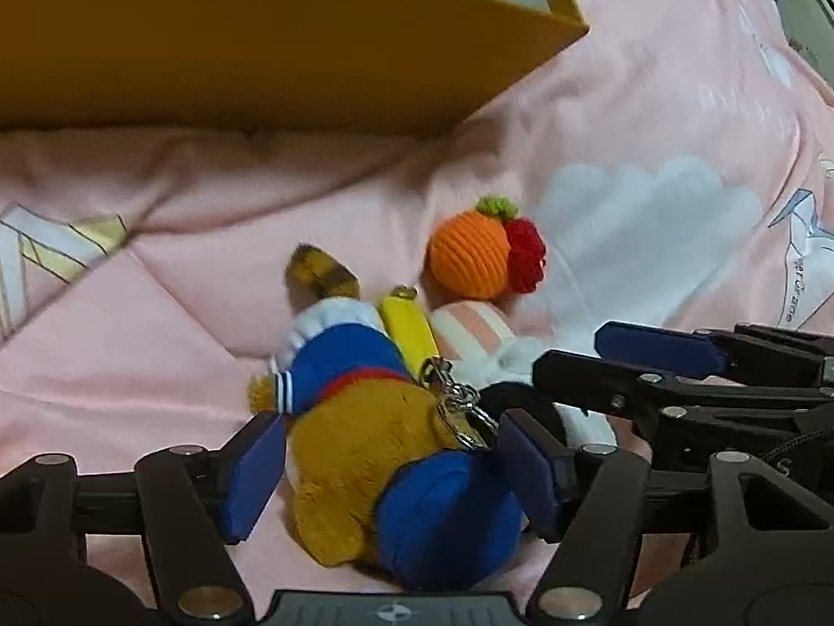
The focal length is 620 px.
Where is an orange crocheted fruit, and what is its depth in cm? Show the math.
Pixel: (469, 250)
Opposite edges: (466, 298), (470, 211)
Apparent size = sqrt((470 - 466)**2 + (298 - 211)**2) = 87 px
Physical size ~ 4.2 cm
Depth = focal length * physical size / apparent size = 620 * 4.2 / 87 = 29.9 cm
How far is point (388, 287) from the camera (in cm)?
27.8
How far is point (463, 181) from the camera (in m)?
0.32
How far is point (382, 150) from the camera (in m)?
0.31
